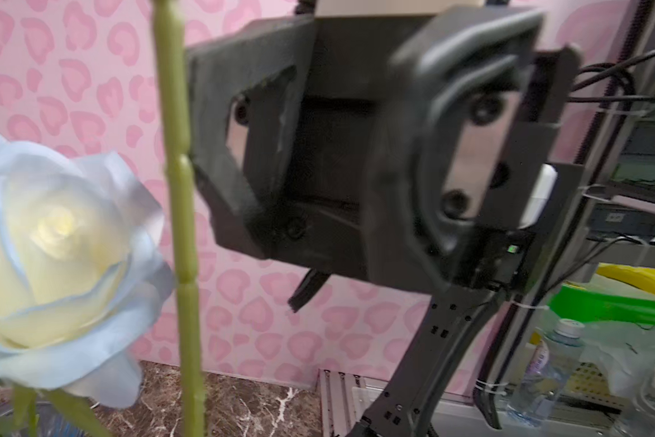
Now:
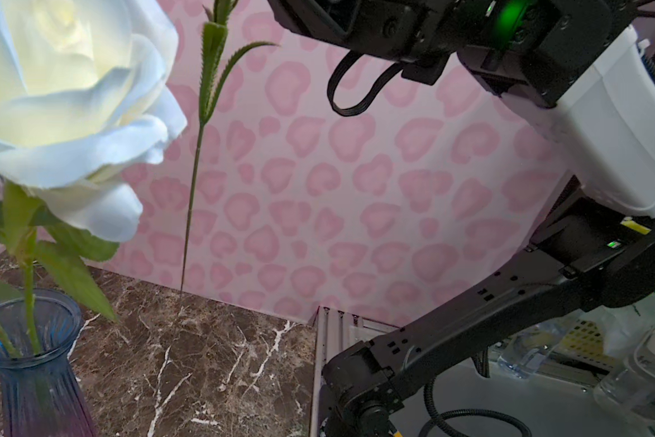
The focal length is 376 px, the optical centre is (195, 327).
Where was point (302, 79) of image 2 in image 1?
hidden
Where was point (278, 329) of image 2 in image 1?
[281, 398]
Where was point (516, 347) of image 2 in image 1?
[523, 394]
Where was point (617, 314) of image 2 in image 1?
[614, 354]
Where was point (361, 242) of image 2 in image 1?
[352, 305]
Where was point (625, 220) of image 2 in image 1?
moved
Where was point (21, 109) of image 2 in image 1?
[30, 317]
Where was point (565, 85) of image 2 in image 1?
moved
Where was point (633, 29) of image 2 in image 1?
moved
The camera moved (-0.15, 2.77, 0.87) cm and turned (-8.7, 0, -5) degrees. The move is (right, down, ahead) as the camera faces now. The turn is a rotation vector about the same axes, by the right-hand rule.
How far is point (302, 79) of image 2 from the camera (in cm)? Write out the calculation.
In image 1: hidden, so can't triangulate
Depth by eye ≈ 59.2 cm
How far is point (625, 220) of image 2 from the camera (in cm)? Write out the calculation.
In image 1: it moved, so can't triangulate
Depth by eye ≈ 34.4 cm
